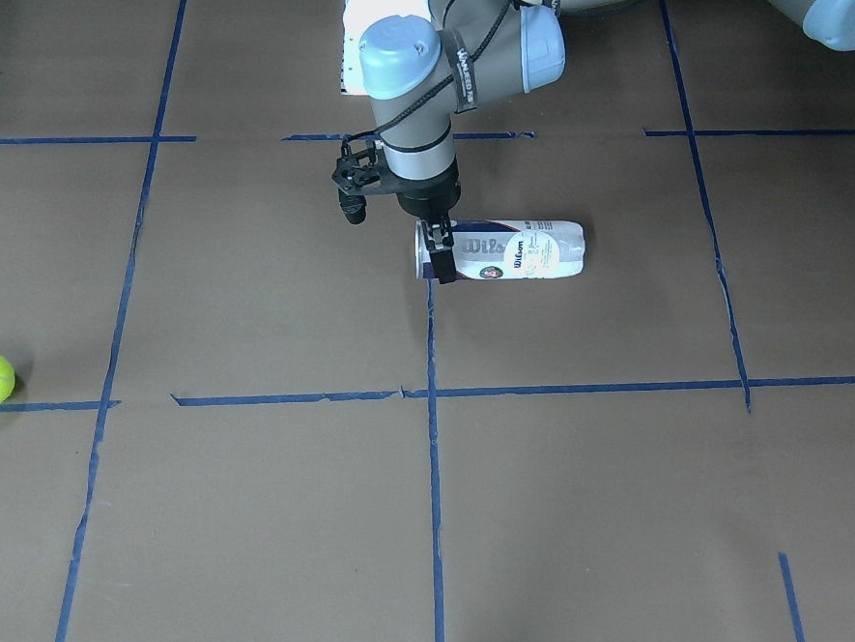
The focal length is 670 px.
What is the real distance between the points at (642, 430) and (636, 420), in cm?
1.6
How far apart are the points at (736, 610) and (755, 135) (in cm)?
67.7
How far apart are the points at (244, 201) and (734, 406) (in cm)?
71.2
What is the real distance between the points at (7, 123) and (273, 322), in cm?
52.2
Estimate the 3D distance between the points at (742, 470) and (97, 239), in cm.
89.3
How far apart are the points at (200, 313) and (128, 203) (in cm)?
20.5
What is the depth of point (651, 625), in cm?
73.5
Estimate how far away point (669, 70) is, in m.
1.068
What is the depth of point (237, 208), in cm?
92.8
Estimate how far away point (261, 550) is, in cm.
75.1
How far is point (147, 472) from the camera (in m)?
0.781
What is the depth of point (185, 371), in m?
0.832
